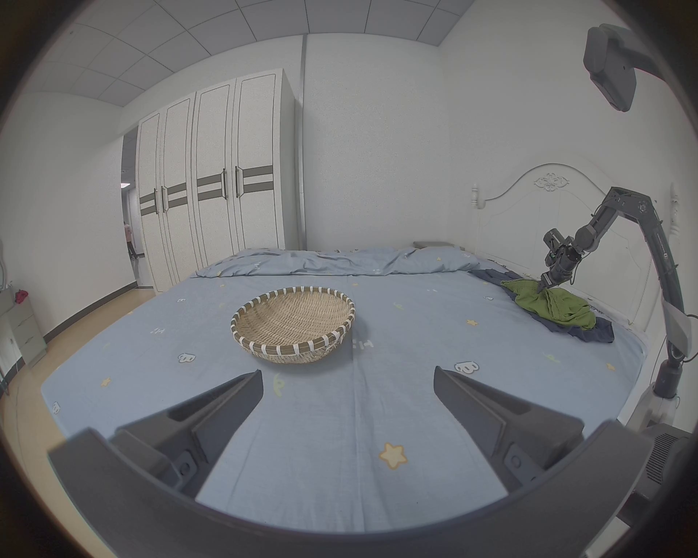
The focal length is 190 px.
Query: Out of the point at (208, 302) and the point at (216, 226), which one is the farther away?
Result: the point at (216, 226)
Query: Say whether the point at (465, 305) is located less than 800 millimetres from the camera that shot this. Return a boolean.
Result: true
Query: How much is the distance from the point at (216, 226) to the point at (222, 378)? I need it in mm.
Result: 1430 millimetres
